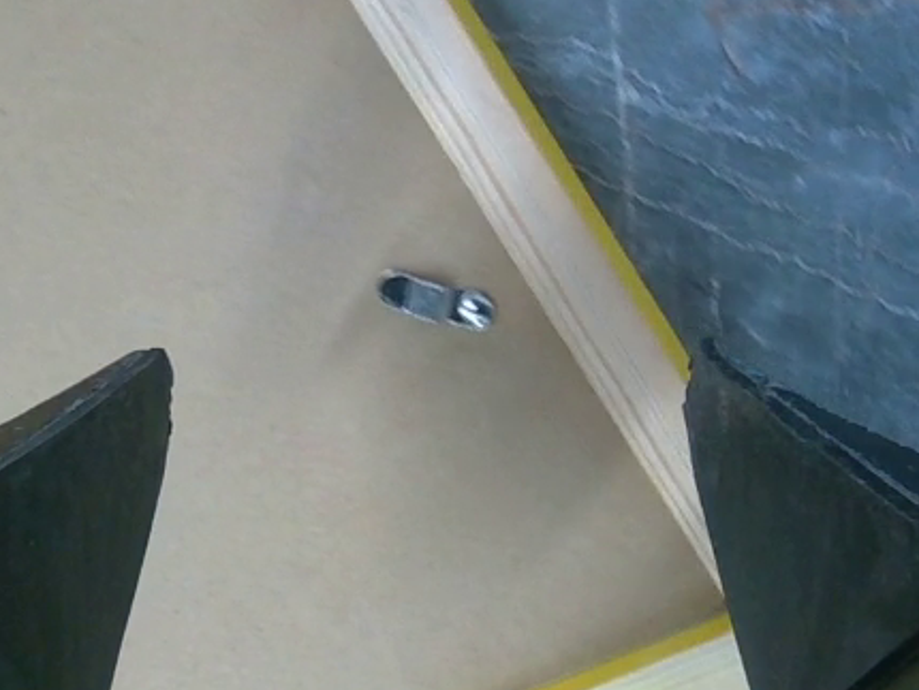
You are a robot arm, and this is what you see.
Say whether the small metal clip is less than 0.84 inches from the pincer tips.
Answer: Nope.
